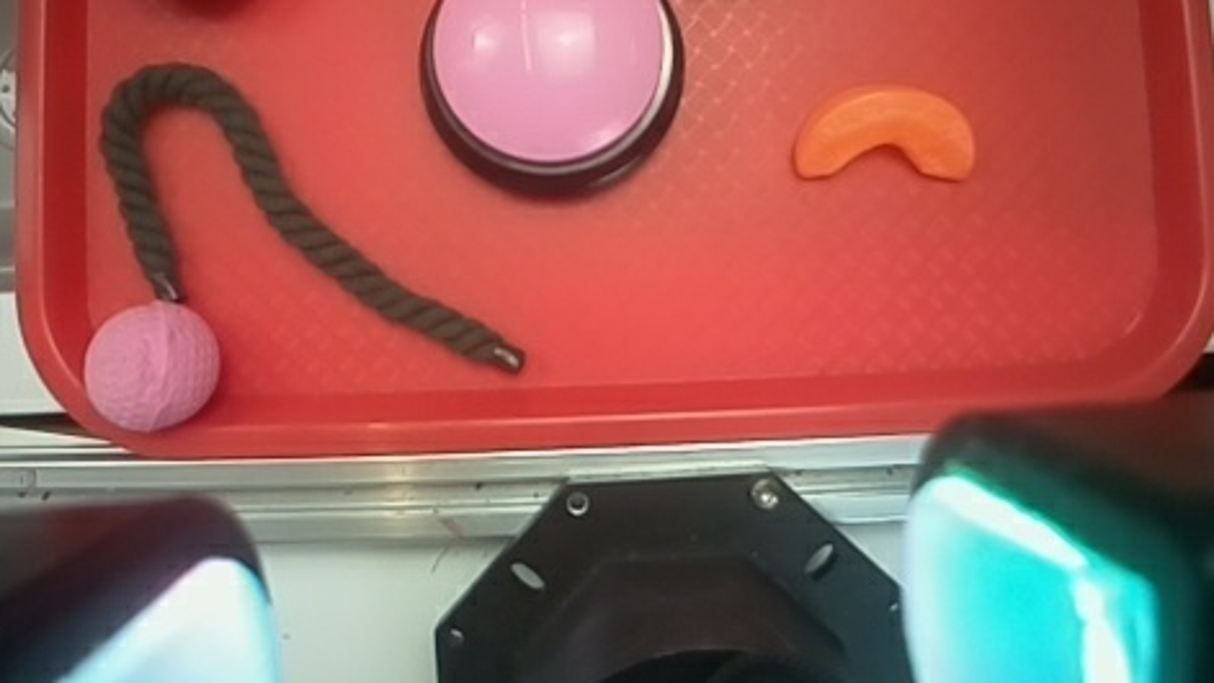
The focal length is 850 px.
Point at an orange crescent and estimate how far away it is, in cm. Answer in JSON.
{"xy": [885, 137], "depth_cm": 28.5}
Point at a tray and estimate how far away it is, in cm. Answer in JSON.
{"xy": [1055, 336], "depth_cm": 29.4}
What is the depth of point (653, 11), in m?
0.266
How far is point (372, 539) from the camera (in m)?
0.286
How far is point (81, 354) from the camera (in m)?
0.285
